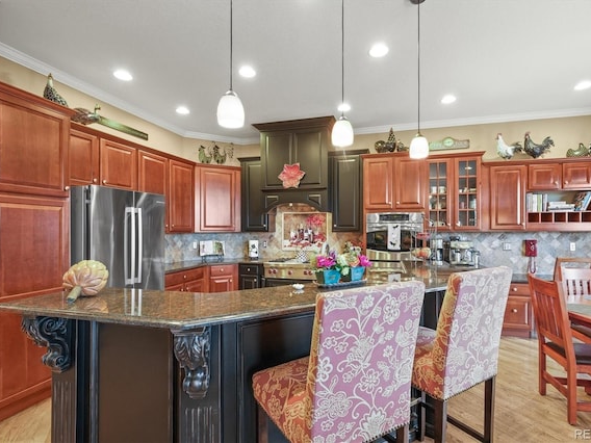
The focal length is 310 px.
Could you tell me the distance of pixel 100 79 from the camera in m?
3.33

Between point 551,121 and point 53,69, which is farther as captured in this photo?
point 551,121

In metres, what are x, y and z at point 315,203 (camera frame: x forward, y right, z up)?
(4.49, 0.30, 0.26)

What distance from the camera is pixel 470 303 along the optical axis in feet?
4.99

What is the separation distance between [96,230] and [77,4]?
1729 mm

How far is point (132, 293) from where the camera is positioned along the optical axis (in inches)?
70.8

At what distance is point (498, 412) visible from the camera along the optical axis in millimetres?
2273

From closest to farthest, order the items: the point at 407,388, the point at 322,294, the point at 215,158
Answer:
the point at 322,294, the point at 407,388, the point at 215,158

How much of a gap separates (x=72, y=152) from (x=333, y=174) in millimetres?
3050

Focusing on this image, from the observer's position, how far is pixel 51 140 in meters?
2.59

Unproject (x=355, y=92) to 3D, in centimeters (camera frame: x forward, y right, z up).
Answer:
(350, 69, 147)

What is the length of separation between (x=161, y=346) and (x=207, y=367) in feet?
0.92

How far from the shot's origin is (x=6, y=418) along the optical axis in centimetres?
235

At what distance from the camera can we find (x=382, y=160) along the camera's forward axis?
4.30m

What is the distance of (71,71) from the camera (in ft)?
10.4

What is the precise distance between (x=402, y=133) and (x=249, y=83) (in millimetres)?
2458

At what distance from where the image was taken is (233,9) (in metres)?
2.24

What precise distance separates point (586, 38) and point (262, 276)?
13.9 ft

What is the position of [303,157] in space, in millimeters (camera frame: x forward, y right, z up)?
(4499, 122, 925)

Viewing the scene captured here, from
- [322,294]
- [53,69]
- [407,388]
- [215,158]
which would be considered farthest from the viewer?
[215,158]

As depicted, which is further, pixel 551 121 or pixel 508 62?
pixel 551 121

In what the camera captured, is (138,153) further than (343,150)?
No

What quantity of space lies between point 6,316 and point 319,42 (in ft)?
10.3
